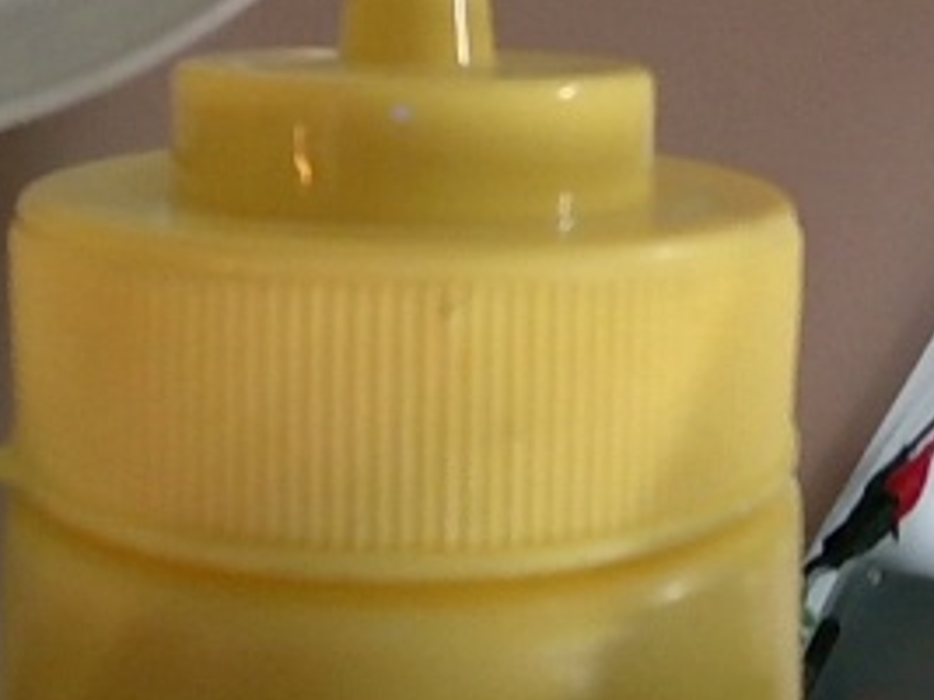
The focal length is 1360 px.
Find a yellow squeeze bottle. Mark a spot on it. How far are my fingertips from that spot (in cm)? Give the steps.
Where the fingertips would meet: at (447, 646), depth ~ 16.4 cm
Yellow squeeze bottle: at (400, 638), depth ~ 7.9 cm
Ahead = object depth - fingertip depth = 7.9 - 16.4 = -8.5 cm
Right of the fingertips ~ 0.3 cm
Down from the fingertips ~ -3.1 cm
Straight-line distance = sqrt(ahead**2 + right**2 + down**2) = sqrt((-8.5)**2 + 0.3**2 + (-3.1)**2) = 9.1 cm
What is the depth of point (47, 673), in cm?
8.8
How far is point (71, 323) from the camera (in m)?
0.08
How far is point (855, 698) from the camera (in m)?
0.53
